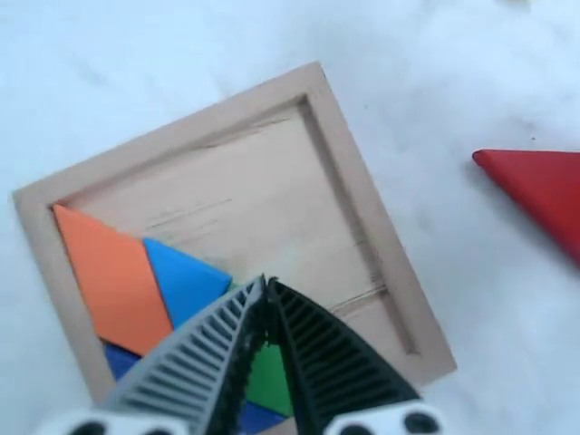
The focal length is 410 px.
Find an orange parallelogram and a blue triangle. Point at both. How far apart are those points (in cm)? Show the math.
Orange parallelogram: pixel (113, 277), depth ≈ 14.3 cm
Blue triangle: pixel (185, 281), depth ≈ 14.3 cm
Difference in the image plane ≈ 2.5 cm
Depth difference = 14.3 - 14.3 = 0.0 cm
Straight-line distance = √(difference in the image plane² + depth difference²) = √(2.5² + 0.0²) = 2.5 cm
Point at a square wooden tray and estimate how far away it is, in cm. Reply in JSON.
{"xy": [349, 195], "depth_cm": 15.1}
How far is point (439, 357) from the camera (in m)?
0.144
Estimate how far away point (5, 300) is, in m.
0.148
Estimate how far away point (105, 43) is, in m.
0.155
